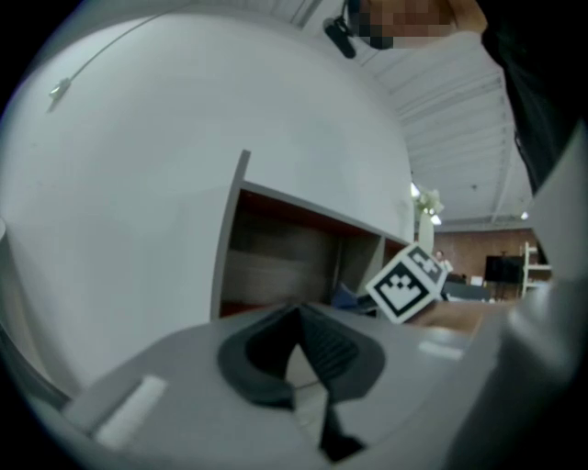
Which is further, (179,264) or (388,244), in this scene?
(388,244)

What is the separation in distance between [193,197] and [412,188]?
3.731ft

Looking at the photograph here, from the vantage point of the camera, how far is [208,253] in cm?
24.8

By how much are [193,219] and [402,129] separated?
242.1 cm

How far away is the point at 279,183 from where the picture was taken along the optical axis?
321 mm

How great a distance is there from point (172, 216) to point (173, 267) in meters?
0.101

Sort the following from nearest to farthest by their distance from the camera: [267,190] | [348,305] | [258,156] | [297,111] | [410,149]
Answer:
[267,190] → [348,305] → [258,156] → [297,111] → [410,149]

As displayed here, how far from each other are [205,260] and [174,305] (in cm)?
11.9

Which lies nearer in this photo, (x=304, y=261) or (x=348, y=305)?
(x=348, y=305)

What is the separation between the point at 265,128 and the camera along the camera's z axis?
0.307 metres

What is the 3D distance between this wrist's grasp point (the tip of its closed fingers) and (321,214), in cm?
13.8

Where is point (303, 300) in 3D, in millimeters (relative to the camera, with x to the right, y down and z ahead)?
(22, 174, 342)

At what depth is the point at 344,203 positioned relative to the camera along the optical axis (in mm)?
418

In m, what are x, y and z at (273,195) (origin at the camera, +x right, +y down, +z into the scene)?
(-0.029, -0.051, 0.177)

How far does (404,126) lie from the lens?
4.124 ft

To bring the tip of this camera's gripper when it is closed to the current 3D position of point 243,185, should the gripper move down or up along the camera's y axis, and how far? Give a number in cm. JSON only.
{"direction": "up", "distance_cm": 11.3}

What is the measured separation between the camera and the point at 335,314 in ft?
0.278

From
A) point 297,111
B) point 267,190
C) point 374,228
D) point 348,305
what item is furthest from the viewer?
point 297,111

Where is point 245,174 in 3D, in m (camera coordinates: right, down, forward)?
(-0.111, -0.133, 0.285)

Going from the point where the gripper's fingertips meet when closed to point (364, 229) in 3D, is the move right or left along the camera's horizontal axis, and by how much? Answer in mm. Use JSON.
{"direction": "right", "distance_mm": 130}

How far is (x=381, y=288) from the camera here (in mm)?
148

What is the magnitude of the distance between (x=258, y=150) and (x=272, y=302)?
367 mm

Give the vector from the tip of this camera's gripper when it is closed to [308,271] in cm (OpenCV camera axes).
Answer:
(2.5, 4.2, 24.0)

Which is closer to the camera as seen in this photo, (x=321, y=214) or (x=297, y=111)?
(x=321, y=214)

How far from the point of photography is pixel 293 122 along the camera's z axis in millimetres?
345

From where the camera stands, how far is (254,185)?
0.166 metres

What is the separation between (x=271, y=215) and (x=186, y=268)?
0.667 feet
